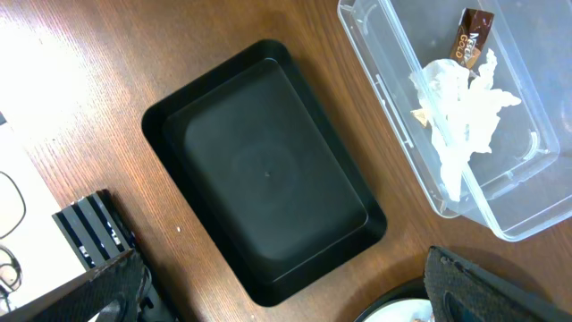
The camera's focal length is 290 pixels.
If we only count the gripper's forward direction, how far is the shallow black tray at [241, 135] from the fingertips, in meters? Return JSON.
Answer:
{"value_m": 0.271}
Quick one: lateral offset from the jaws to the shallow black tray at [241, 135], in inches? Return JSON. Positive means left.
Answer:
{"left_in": 2.3}
